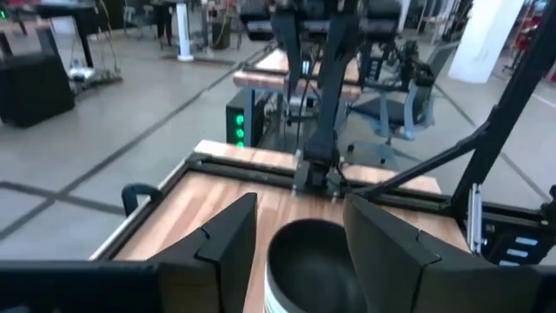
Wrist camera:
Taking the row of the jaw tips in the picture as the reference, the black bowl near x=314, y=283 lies below it.
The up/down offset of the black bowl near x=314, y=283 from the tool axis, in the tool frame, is 23.4 centimeters down.
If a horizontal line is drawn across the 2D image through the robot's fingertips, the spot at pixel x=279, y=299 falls below it.
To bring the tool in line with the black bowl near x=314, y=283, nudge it right.
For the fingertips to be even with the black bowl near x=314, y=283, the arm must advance 20.4 centimeters.
